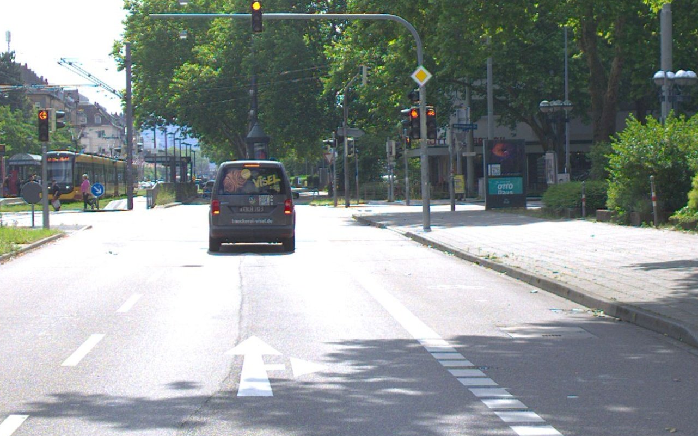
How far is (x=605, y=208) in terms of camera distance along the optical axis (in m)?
50.6

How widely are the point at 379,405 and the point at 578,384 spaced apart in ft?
7.00

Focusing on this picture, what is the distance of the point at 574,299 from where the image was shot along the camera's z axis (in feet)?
77.7

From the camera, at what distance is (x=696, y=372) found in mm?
14633

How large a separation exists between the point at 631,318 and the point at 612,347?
3.40m

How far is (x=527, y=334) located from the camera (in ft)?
60.3

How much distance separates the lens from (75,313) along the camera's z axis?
67.4 ft

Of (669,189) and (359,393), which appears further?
(669,189)

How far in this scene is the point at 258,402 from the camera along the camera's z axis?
12.4 meters

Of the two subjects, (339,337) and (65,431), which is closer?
(65,431)

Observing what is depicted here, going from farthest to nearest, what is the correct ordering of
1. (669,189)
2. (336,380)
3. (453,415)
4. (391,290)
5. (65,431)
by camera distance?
(669,189) → (391,290) → (336,380) → (453,415) → (65,431)

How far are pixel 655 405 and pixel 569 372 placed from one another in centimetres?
228

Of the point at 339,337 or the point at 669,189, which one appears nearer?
the point at 339,337

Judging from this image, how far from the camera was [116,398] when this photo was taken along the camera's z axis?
41.8ft

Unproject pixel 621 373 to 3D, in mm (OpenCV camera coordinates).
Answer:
(2118, 1200, 14558)

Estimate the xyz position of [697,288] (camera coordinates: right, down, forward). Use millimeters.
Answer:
(4192, 849, 22523)

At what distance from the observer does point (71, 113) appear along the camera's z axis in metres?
48.2

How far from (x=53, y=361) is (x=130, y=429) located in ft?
14.2

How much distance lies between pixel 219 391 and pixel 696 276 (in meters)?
12.6

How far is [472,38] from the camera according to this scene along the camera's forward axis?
61649 mm

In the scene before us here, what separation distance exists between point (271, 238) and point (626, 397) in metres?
24.6

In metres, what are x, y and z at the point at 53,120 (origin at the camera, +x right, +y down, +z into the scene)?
(-7.61, -2.50, 47.96)

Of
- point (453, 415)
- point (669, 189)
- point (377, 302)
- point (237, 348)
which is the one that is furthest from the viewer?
point (669, 189)
